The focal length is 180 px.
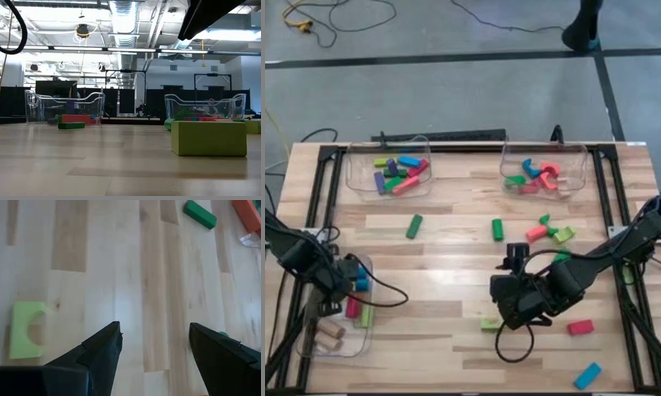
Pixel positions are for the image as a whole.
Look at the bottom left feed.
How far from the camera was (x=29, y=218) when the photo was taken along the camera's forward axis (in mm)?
246

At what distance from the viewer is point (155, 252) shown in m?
0.306

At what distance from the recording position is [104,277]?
0.871ft

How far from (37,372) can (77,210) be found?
282 mm

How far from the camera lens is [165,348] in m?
0.277

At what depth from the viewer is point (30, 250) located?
9.38 inches

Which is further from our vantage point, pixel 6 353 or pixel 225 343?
pixel 6 353

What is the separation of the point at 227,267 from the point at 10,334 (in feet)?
1.281

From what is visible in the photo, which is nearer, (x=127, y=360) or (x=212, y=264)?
(x=127, y=360)

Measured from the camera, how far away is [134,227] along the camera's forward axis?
300 mm

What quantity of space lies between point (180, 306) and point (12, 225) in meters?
0.271

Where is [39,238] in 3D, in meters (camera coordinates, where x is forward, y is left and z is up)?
(0.245, 0.123, 0.081)

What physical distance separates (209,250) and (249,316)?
16.4 centimetres

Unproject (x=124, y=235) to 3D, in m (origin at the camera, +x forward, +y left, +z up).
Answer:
(0.291, 0.009, 0.103)

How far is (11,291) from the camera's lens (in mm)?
222

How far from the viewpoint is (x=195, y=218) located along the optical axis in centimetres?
35.1

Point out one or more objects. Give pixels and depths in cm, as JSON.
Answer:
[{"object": "light green arch block", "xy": [25, 335], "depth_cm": 19.5}]

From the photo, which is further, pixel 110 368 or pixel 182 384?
pixel 182 384
